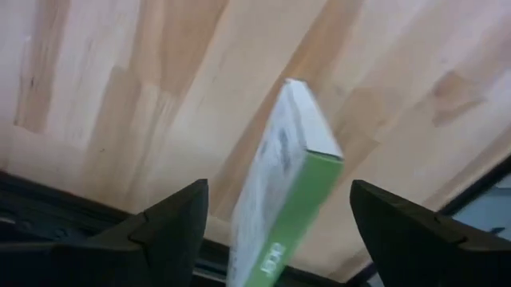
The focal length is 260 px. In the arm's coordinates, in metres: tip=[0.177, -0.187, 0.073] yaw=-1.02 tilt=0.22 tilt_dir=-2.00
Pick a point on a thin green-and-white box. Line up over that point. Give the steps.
Thin green-and-white box: pixel (289, 187)
Spot straight below the gripper: (281, 191)
Offset right in the image ~ 0.000 m
Offset up in the image ~ 0.011 m
Image right, in the arm's axes = (cos(yaw), sin(yaw)) = (cos(-1.02), sin(-1.02)) = (0.523, -0.852)
Image up, in the arm's axes = (-sin(yaw), cos(yaw)) = (0.852, 0.523)
Move = offset right * image right + offset up * image up = 0.000 * (0.523, -0.852) + 0.011 * (0.852, 0.523) = (0.009, 0.006) m
Target = tip + move = (0.177, -0.187) + (0.009, 0.006) = (0.186, -0.181) m
Distance to move = sqrt(0.009**2 + 0.006**2) = 0.011 m
Lined up already (within 0.02 m)? 0.011 < 0.02, so yes
